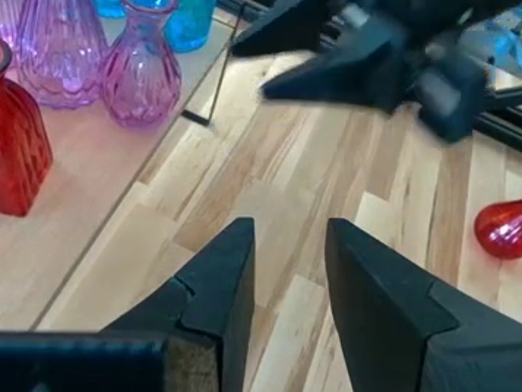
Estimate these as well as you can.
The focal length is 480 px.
Lining my fingers up with the ribbed pink vase at <141, 92> takes a sideways move of 89 millimeters to the left.
The ribbed pink vase at <141, 92> lies ahead of the gripper tips, along the gripper axis, by 231 millimeters.
